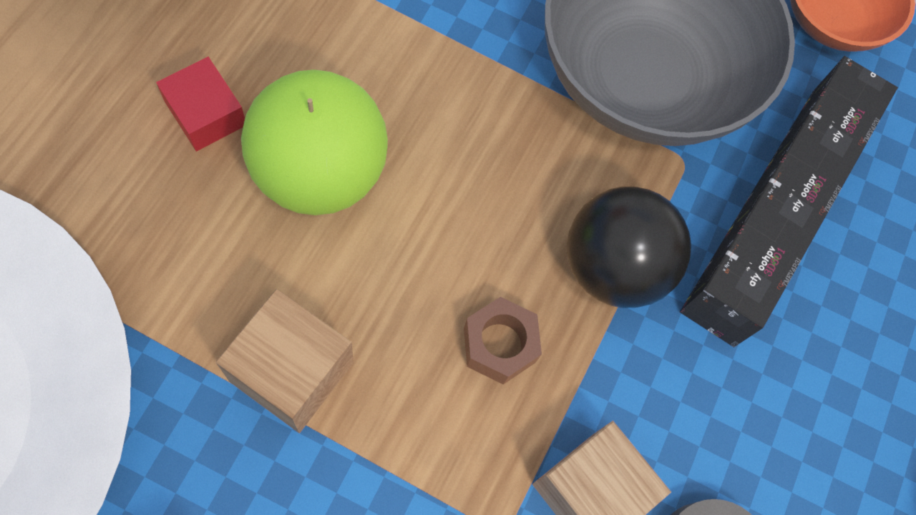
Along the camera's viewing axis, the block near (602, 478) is 0.445 meters out.
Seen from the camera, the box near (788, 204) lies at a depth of 0.507 meters.
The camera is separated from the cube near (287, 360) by 0.446 meters.
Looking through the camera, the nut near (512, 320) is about 0.499 meters away.
